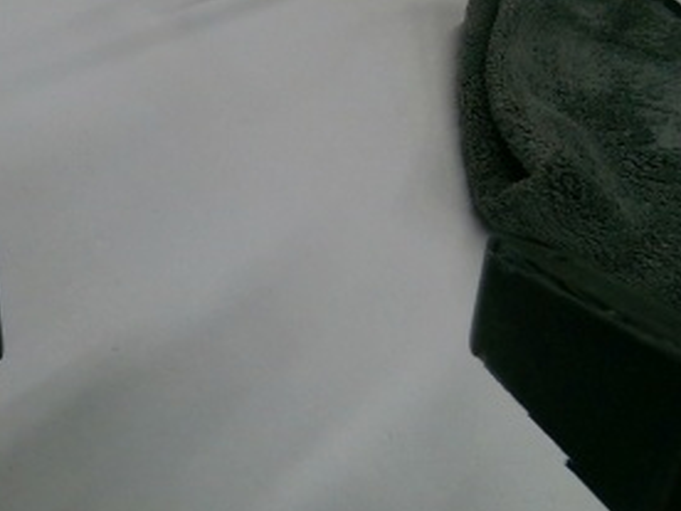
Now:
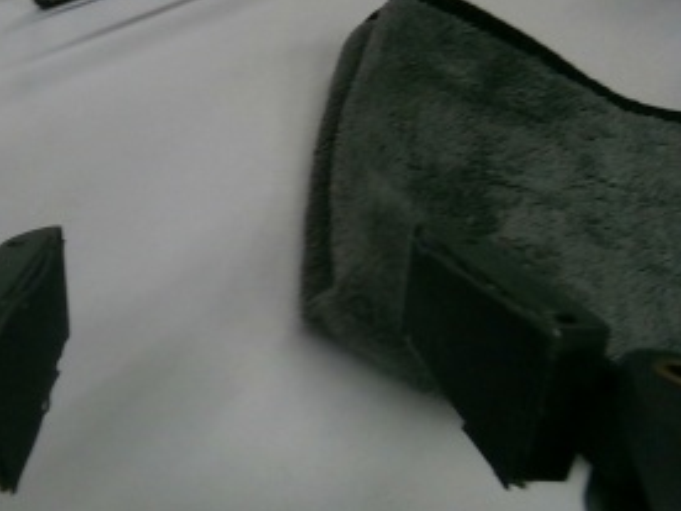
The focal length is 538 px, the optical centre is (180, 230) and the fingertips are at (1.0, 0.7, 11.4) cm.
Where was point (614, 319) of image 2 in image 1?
out of view
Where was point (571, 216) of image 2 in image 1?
out of view
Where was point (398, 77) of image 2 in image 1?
[541, 15]
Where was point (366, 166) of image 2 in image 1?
[523, 88]
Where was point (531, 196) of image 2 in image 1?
[676, 116]
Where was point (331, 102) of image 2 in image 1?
[471, 43]
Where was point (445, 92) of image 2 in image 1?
[578, 32]
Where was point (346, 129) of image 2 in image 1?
[497, 59]
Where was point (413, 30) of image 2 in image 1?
out of view
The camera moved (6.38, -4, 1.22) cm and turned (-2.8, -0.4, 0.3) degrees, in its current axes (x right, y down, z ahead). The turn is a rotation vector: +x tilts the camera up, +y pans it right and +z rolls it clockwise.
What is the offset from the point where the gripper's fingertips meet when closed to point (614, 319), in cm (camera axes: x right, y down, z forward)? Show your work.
Match in image 1: out of view, so can't triangulate
Depth by eye ≈ 15.5 cm
Right of the camera = (x − centre x) × depth / focal length = (614 − 180) × 15.5 / 538 = 12.5 cm
Down from the camera = (y − centre y) × depth / focal length = (319 − 230) × 15.5 / 538 = 2.6 cm
Offset = (right, down, depth) − fingertips = (12.5, 2.6, 15.5) − (1.0, 0.7, 11.4) = (11.5, 1.9, 4.1) cm
Is that point where the fingertips would close? no
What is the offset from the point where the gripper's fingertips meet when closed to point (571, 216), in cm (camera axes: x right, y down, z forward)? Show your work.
Match in image 1: out of view, so can't triangulate
Depth by eye ≈ 17.4 cm
Right of the camera ≈ 12.8 cm
Down from the camera ≈ -0.5 cm
Offset = (right, down, depth) − fingertips = (12.8, -0.5, 17.4) − (1.0, 0.7, 11.4) = (11.8, -1.2, 6.0) cm
Is that point where the fingertips would close? no
